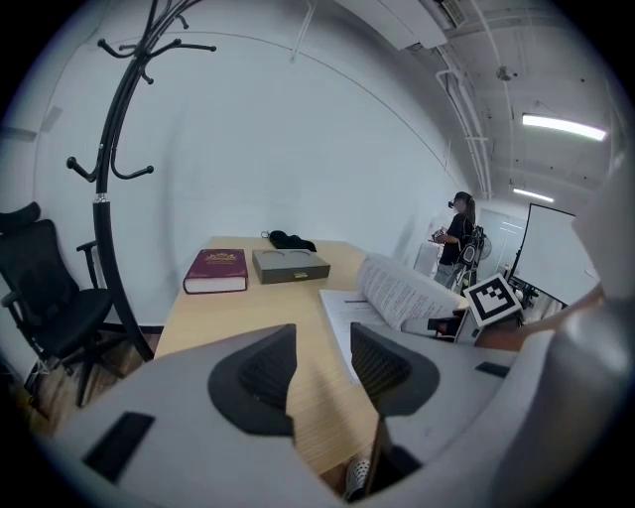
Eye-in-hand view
(1) So how far away from us is the spot at (393, 226) in this picture in metres? Just the number.
Solution: 1.590
(2) Report the depth difference of the spot at (195, 151) with respect to the spot at (215, 293). Use metres. Just the number.
Solution: 0.252
(3) Please report the distance between the lens and the spot at (440, 345). Use metres. Just the number.
Solution: 0.063
(4) From where the camera stands, is the spot at (359, 348) or the spot at (405, 190) closer?
Solution: spot at (359, 348)
